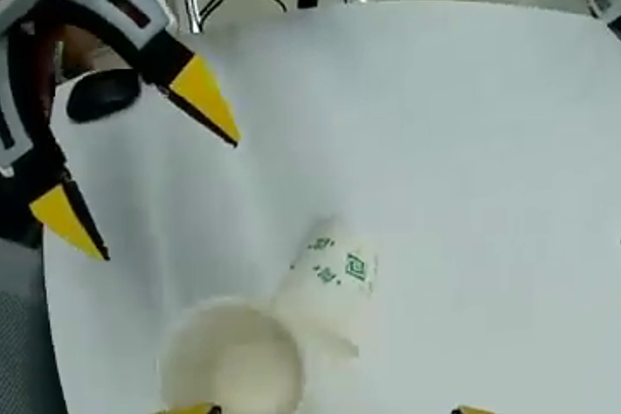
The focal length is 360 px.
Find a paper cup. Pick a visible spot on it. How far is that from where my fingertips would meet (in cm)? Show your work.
Where the fingertips would meet: pixel (364, 381), depth ~ 12.8 cm
Paper cup: pixel (325, 294), depth ~ 22.5 cm
Forward = object depth - fingertip depth = 22.5 - 12.8 = 9.7 cm
Right of the fingertips ~ -1.7 cm
Down from the fingertips ~ -1.8 cm
Total distance = sqrt(forward**2 + right**2 + down**2) = sqrt(9.7**2 + (-1.7)**2 + (-1.8)**2) = 10.0 cm
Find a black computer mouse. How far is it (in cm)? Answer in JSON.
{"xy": [102, 94], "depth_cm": 33.3}
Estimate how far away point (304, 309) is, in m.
0.220
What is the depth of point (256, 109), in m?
0.361
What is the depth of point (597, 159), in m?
0.396
